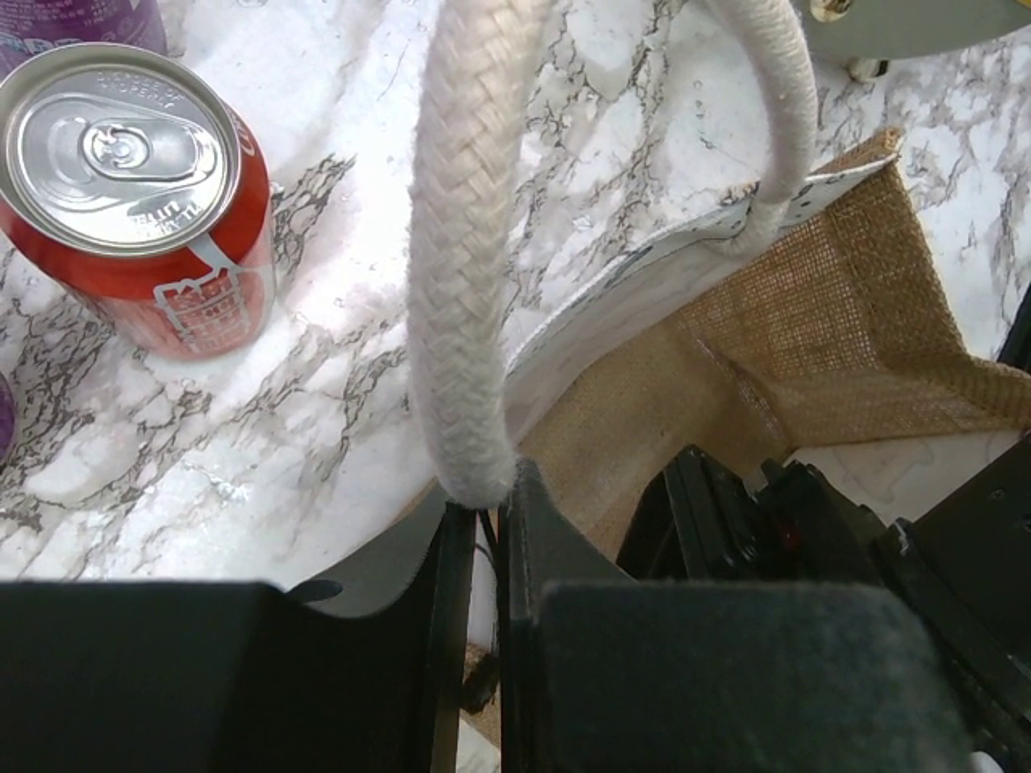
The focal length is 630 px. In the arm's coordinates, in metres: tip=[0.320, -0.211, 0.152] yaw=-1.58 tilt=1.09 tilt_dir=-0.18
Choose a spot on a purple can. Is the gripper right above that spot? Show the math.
Purple can: pixel (99, 24)
Where the gripper would land: (403, 493)
Error right in the image ≈ -0.116 m
Error up in the image ≈ 0.152 m
Image right, in the arm's axes = (cos(yaw), sin(yaw)) = (cos(-1.58), sin(-1.58)) = (-0.009, -1.000)
Image up, in the arm's axes = (-sin(yaw), cos(yaw)) = (1.000, -0.009)
Move = error right × image right + error up × image up = -0.116 × (-0.009, -1.000) + 0.152 × (1.000, -0.009) = (0.153, 0.115) m
New position = tip + move = (0.320, -0.211) + (0.153, 0.115) = (0.473, -0.096) m
Length of the move = √(0.153² + 0.115²) = 0.191 m
Lined up (within 0.02 m)? 0.191 ≥ 0.02, so no
